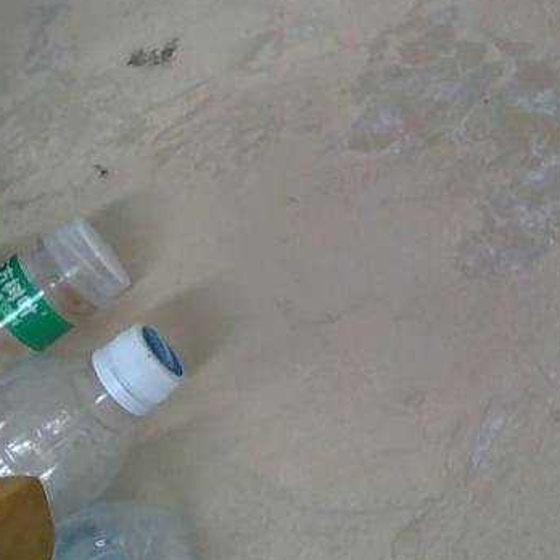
### To place a cup beside the green label at x=18, y=303 on the side away from the white cap at x=135, y=370, should it go right or left of the green label at x=18, y=303 in the image?
(1) right
(2) left
2

### Nudging the green label at x=18, y=303 sideways with fingers on its right side in the camera's view: away from the gripper or toward the gripper?
(1) toward the gripper
(2) away from the gripper
2

### If the camera were rotated 180 degrees about its viewing axis, would the white cap at x=135, y=370 appear to the right of the gripper?
(1) yes
(2) no
1

